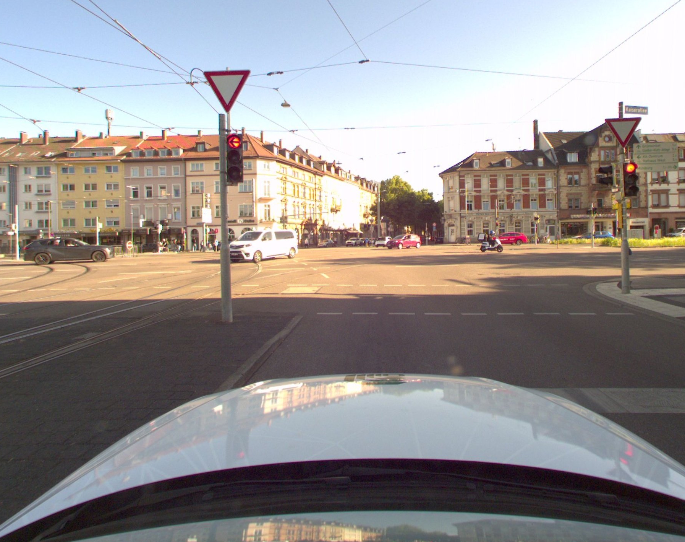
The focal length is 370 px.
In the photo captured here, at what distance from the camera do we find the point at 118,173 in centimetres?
6009

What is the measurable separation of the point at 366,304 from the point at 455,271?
23.4 feet

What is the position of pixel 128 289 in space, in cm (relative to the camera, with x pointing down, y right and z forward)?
(47, -616, 1137)

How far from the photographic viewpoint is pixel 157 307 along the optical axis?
8.15 meters

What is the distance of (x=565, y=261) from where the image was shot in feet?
56.5

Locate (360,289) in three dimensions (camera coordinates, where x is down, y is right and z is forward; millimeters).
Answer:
(456, 513, 10020)

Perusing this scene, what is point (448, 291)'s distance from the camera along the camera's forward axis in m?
9.47

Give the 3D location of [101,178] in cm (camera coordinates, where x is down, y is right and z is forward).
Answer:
(-1465, -3766, 6036)

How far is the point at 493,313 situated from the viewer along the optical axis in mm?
6915

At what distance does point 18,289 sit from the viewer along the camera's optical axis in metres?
12.2

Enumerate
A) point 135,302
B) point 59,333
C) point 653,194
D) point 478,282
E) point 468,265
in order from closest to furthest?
1. point 59,333
2. point 135,302
3. point 478,282
4. point 468,265
5. point 653,194

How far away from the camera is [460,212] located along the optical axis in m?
55.4

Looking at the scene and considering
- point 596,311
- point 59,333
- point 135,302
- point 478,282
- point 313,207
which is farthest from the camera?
point 313,207

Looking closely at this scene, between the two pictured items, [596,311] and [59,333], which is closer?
[59,333]

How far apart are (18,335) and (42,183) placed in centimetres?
7086

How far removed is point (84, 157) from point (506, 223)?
221ft

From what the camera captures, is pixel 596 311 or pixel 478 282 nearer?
pixel 596 311

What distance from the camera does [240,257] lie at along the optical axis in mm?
22115

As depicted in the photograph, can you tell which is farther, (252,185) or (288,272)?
(252,185)

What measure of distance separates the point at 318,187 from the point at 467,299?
68.3 metres

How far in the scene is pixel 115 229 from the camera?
61.0 metres

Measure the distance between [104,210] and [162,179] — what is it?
409 inches

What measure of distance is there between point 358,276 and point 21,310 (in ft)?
28.3
